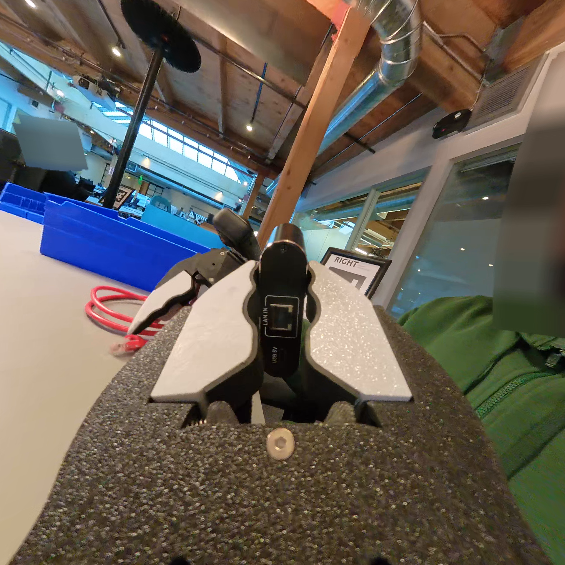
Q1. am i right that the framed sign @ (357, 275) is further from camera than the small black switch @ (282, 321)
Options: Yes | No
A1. Yes

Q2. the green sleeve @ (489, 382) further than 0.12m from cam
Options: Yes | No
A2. Yes

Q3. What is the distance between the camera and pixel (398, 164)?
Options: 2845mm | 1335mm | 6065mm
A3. 2845mm

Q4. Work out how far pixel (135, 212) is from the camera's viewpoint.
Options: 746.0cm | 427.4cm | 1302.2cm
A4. 427.4cm

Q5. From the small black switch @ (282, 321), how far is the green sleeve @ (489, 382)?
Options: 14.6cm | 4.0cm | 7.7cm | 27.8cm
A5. 27.8cm

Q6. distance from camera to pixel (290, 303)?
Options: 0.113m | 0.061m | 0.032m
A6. 0.113m

